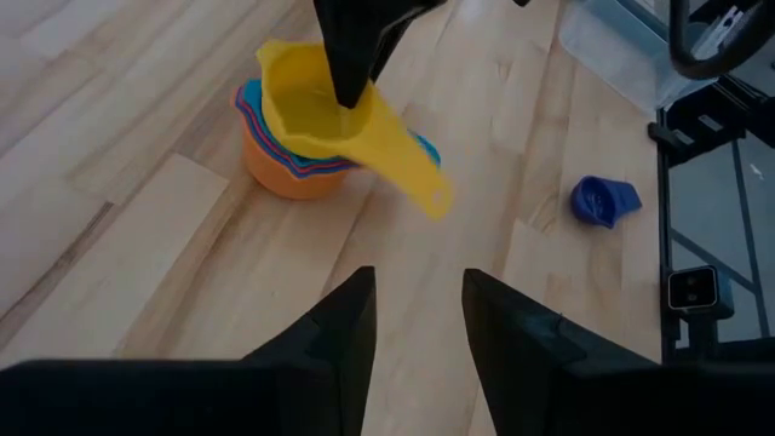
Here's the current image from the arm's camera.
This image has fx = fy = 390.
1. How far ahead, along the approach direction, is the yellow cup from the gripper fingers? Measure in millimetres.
158
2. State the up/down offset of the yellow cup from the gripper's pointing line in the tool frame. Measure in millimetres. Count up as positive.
+24
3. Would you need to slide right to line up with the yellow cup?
no
